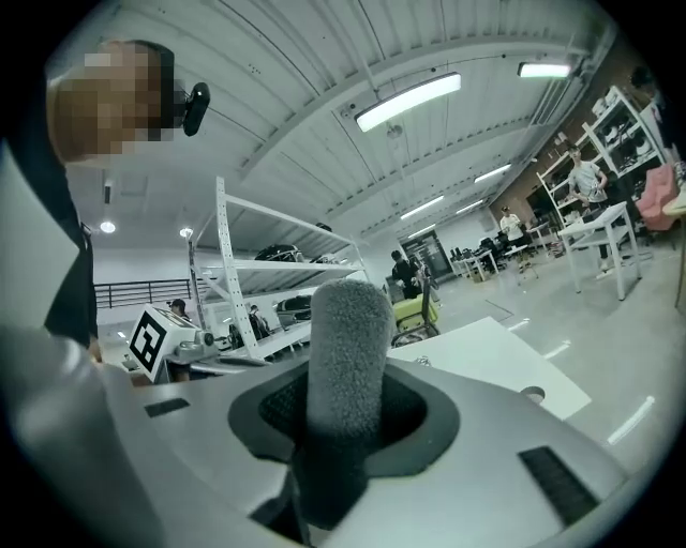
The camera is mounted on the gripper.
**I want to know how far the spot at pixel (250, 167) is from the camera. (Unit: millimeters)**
1418 mm.

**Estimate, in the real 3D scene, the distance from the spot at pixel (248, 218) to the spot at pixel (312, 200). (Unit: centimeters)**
192.0 cm.

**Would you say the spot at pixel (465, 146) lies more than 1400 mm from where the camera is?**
Yes.

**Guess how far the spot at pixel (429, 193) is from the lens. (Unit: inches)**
152.2 in.

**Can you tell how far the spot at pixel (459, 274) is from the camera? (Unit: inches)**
197.1 in.

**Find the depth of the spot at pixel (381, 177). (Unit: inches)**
105.9 in.

